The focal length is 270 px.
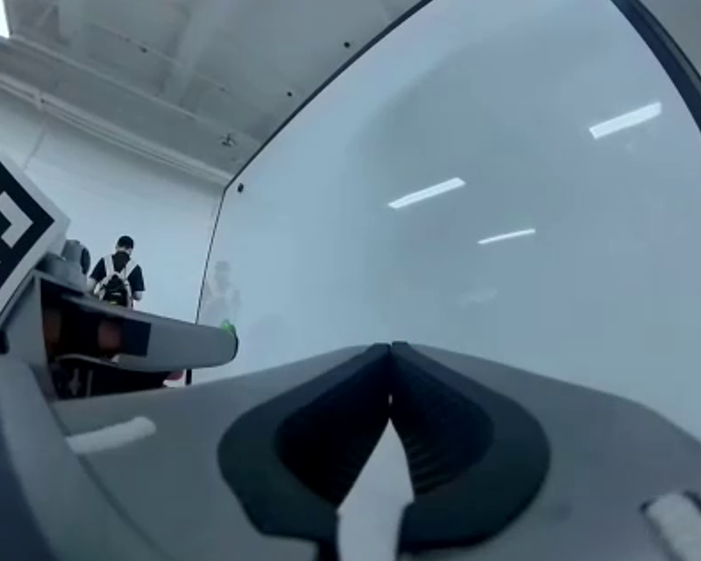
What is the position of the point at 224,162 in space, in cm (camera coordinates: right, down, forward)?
(-185.0, -158.1, 345.4)

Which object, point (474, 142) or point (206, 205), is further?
point (206, 205)

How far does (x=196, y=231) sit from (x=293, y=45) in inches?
103.92

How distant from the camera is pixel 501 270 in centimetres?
16.0

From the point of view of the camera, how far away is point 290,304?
0.386m

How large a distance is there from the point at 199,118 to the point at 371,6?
265.9cm

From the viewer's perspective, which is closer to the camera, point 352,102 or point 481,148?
point 481,148

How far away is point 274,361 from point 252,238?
0.280 meters

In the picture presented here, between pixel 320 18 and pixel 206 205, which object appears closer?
pixel 320 18

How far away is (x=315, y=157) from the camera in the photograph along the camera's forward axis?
39.8 cm

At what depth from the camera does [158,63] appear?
2.174 metres

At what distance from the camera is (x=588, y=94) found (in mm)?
106

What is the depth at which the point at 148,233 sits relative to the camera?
3073 mm

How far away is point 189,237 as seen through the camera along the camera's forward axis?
11.057 feet

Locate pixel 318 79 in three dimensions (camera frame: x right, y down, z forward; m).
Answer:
(-0.427, -2.177, 2.426)

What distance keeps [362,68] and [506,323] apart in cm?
40.9

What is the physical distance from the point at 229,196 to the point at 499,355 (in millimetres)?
954

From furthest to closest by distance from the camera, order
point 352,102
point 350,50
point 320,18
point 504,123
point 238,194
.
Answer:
1. point 350,50
2. point 320,18
3. point 238,194
4. point 352,102
5. point 504,123

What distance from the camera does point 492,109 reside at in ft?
0.541

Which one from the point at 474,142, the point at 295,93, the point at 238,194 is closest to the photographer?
the point at 474,142

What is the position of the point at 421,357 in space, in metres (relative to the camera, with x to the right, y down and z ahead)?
(0.025, 0.029, 0.097)

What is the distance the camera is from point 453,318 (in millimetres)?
186

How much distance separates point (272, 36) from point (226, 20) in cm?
49.1
